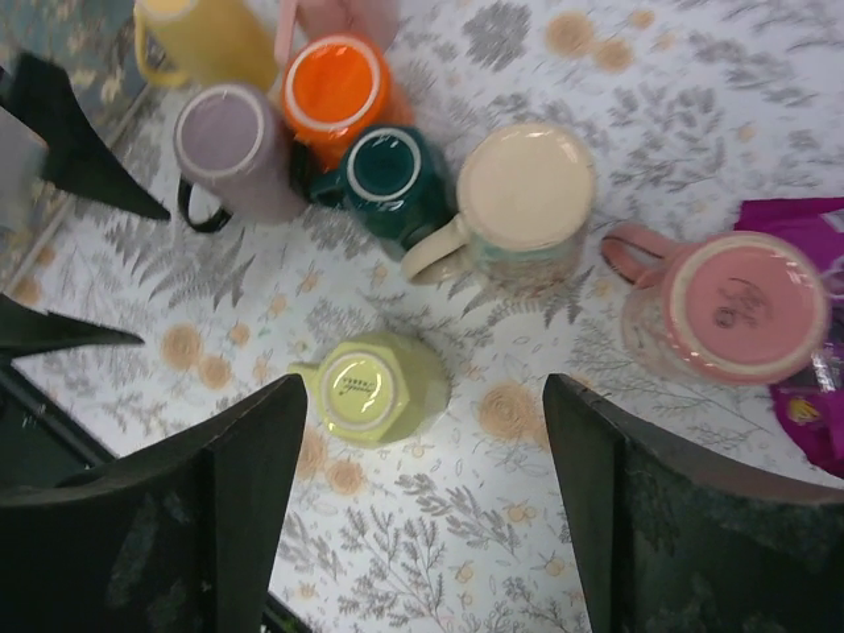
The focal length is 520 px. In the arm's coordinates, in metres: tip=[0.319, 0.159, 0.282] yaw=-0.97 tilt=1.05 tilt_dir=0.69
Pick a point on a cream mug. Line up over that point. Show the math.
Cream mug: at (525, 183)
Going straight down, the gripper lands at: (481, 403)
Offset right in the picture ≈ 0.037 m
Offset up in the picture ≈ 0.115 m
Picture right, in the arm's axes = (cos(yaw), sin(yaw)) = (cos(-0.97), sin(-0.97)) = (0.565, -0.825)
Picture up, in the arm's axes = (-sin(yaw), cos(yaw)) = (0.825, 0.565)
Move = offset right × picture right + offset up × picture up = 0.037 × (0.565, -0.825) + 0.115 × (0.825, 0.565) = (0.116, 0.034) m
Target = tip + move = (0.319, 0.159) + (0.116, 0.034) = (0.435, 0.193) m
Length of the move = √(0.116² + 0.034²) = 0.121 m
Lined up before the move (within 0.02 m)? 0.121 ≥ 0.02, so no
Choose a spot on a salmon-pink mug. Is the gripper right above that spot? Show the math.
Salmon-pink mug: at (728, 309)
Going straight down, the gripper lands at: (481, 403)
Offset right in the picture ≈ 0.144 m
Offset up in the picture ≈ 0.047 m
Picture right, in the arm's axes = (cos(yaw), sin(yaw)) = (cos(-0.97), sin(-0.97)) = (0.565, -0.825)
Picture up, in the arm's axes = (-sin(yaw), cos(yaw)) = (0.825, 0.565)
Move = offset right × picture right + offset up × picture up = 0.144 × (0.565, -0.825) + 0.047 × (0.825, 0.565) = (0.120, -0.092) m
Target = tip + move = (0.319, 0.159) + (0.120, -0.092) = (0.439, 0.067) m
Length of the move = √(0.120² + (-0.092)²) = 0.151 m
Lined up (within 0.02 m)? 0.151 ≥ 0.02, so no
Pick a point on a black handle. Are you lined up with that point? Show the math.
Black handle: at (218, 220)
Going straight down, the gripper lands at: (481, 403)
Offset right in the picture ≈ -0.222 m
Offset up in the picture ≈ 0.159 m
Picture right, in the arm's axes = (cos(yaw), sin(yaw)) = (cos(-0.97), sin(-0.97)) = (0.565, -0.825)
Picture up, in the arm's axes = (-sin(yaw), cos(yaw)) = (0.825, 0.565)
Move = offset right × picture right + offset up × picture up = -0.222 × (0.565, -0.825) + 0.159 × (0.825, 0.565) = (0.006, 0.273) m
Target = tip + move = (0.319, 0.159) + (0.006, 0.273) = (0.325, 0.432) m
Length of the move = √(0.006² + 0.273²) = 0.273 m
Lined up (within 0.02 m)? 0.273 ≥ 0.02, so no
